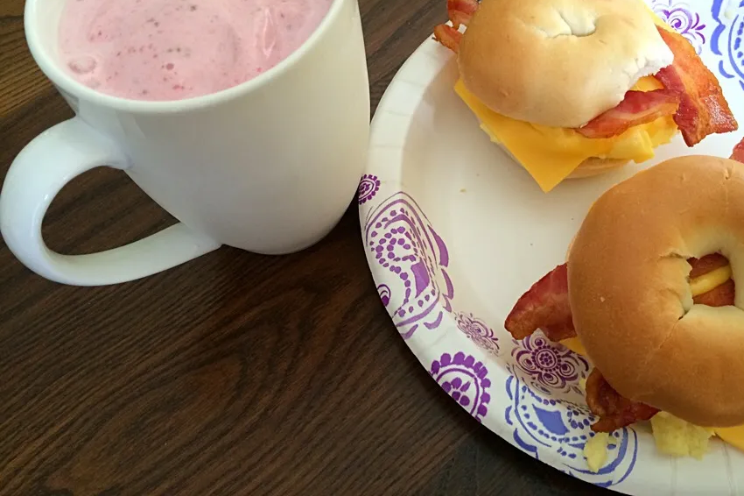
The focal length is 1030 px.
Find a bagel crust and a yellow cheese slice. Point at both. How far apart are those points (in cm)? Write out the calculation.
Bagel crust: at (558, 47), depth ≈ 38.9 cm
Yellow cheese slice: at (565, 141), depth ≈ 39.3 cm
Offset across the image ≈ 3.5 cm
Depth offset = 39.3 - 38.9 = 0.4 cm
Total distance = sqrt(offset across the image^2 + depth offset^2) = sqrt(3.5^2 + 0.4^2) = 3.5 cm
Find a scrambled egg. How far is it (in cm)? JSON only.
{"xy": [679, 436], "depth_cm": 32.8}
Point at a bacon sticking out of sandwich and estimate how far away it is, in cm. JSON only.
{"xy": [558, 305], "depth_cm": 35.6}
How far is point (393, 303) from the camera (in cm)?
35.2
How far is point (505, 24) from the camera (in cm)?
39.6
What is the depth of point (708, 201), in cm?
33.8
